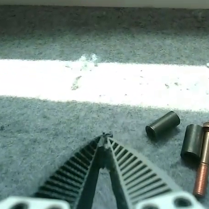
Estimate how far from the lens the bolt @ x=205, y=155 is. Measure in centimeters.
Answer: Approximately 19.7 centimeters.
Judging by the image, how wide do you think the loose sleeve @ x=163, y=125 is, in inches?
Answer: Approximately 0.6 inches.
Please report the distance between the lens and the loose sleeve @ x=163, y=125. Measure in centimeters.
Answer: Approximately 21.3 centimeters.
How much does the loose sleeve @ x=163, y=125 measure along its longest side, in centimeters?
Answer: Approximately 3.7 centimeters.
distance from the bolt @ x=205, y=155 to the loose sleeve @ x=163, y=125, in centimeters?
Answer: Approximately 4.8 centimeters.
